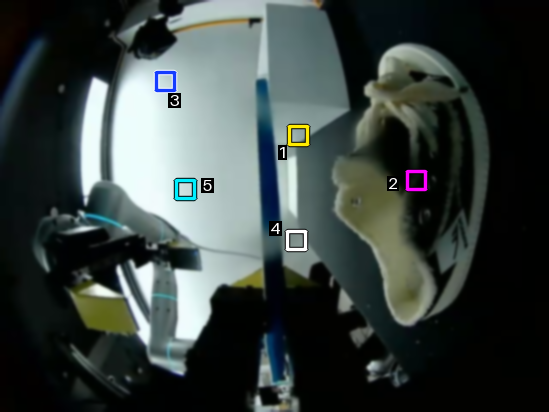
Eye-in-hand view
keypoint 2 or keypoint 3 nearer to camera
Keypoint 2
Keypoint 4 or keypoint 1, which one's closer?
Keypoint 1
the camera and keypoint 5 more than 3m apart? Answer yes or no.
No
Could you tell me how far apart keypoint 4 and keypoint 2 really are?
Roughly 1.70m
